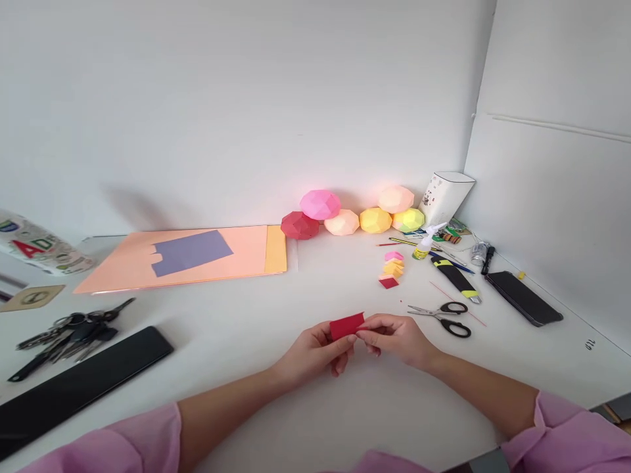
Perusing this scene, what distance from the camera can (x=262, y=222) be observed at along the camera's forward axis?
24.65 inches

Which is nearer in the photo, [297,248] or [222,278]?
[222,278]

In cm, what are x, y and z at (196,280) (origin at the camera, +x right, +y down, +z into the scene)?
(-22.7, 11.5, 47.3)

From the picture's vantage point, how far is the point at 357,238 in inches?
22.07

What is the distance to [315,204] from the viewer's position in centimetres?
47.7

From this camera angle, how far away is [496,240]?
0.487 m

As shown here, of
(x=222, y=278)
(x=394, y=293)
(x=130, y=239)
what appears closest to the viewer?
(x=394, y=293)

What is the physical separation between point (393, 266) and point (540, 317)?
30.8 centimetres

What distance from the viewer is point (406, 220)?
0.534m

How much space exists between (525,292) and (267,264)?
57.4cm

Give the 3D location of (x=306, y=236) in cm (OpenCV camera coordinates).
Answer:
(-1.9, -0.1, 53.3)

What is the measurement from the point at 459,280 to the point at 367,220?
0.294m

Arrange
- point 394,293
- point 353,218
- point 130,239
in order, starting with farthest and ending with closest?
point 130,239, point 353,218, point 394,293

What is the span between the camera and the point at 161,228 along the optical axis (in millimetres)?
613

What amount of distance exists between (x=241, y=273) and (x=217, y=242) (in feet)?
0.482

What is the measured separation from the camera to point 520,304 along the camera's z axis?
34.9cm

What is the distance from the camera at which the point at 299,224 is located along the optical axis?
514 millimetres

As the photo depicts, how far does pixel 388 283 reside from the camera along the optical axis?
16.42 inches

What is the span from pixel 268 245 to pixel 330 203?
0.211m

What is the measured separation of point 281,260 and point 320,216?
0.527ft

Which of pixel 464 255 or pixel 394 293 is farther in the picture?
pixel 464 255

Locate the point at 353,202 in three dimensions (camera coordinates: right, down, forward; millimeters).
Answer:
(104, -122, 561)

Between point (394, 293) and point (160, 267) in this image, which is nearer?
point (394, 293)
